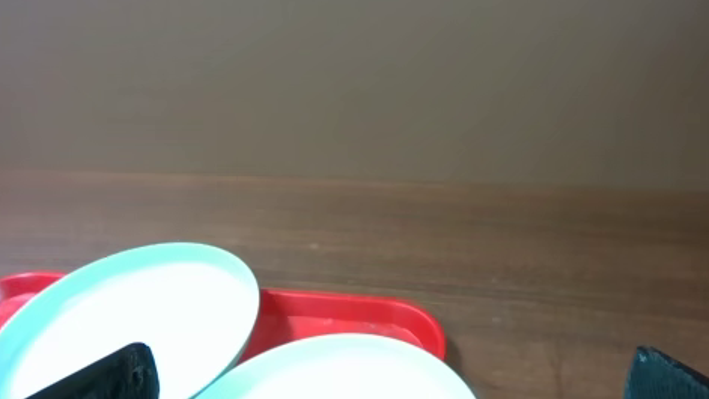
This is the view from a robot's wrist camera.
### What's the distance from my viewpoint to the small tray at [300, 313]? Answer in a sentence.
The small tray at [300, 313] lies at roughly 0.392 m from the camera.

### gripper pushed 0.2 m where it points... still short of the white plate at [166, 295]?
yep

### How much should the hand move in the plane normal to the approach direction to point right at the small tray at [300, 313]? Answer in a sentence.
To line the gripper up with the small tray at [300, 313] in its own frame, it should move 0.075 m left and 0.183 m down.

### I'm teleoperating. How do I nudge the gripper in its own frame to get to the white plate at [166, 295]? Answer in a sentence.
The TCP reaches the white plate at [166, 295] after a tool-frame translation of 0.190 m left, 0.178 m down and 0.259 m forward.

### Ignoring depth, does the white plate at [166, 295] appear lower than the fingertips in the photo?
Nope.

